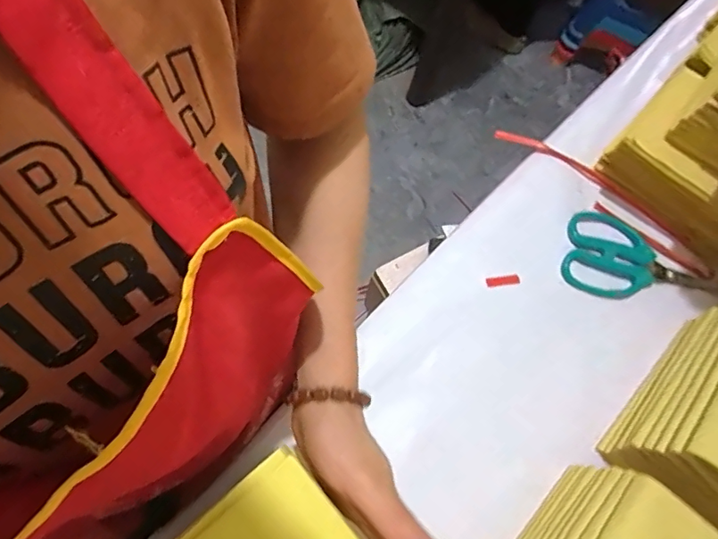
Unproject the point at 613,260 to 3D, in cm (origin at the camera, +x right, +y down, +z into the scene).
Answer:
(24.3, -0.9, 49.9)

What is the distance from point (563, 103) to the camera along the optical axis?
1731 mm

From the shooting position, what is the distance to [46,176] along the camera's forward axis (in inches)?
5.39

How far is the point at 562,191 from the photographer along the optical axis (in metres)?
0.528

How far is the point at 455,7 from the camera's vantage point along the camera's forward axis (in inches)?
64.11

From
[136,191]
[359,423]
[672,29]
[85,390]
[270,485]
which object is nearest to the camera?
[136,191]

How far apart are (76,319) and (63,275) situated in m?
0.018

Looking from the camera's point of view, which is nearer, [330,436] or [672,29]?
[330,436]

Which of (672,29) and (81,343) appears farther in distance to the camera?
(672,29)

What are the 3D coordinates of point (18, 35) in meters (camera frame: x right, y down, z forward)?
(-0.083, -0.057, 0.115)

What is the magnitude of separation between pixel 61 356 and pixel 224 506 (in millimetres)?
129

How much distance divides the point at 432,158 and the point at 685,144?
1202mm

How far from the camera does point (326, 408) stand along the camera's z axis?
0.282m

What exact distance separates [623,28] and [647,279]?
1528 millimetres

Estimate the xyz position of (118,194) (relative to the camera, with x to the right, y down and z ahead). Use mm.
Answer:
(-76, -24, 150)

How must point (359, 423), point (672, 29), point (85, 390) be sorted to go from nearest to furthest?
point (85, 390) → point (359, 423) → point (672, 29)

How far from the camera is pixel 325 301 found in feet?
1.000

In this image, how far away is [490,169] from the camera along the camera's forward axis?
1.571 metres

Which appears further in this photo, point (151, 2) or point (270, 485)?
point (270, 485)

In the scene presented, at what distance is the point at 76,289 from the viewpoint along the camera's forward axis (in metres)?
0.157

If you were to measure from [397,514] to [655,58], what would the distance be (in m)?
0.656

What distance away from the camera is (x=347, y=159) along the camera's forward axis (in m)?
0.313
